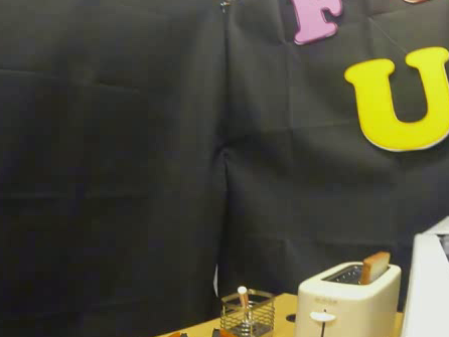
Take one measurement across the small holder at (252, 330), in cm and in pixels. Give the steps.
Real size ≈ 9.6 cm
Edges: (220, 317), (274, 317)
Apparent size = 274 − 220 = 54 px
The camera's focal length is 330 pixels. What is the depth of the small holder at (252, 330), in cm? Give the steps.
Distance from the camera = focal length × real size ÷ apparent size = 330 × 9.6 ÷ 54 = 58.7 cm
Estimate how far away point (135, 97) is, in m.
0.956
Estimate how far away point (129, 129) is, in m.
0.945
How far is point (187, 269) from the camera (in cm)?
102.6
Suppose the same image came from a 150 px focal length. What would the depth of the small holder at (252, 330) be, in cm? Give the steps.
Distance from the camera = focal length × real size ÷ apparent size = 150 × 9.6 ÷ 54 = 26.7 cm
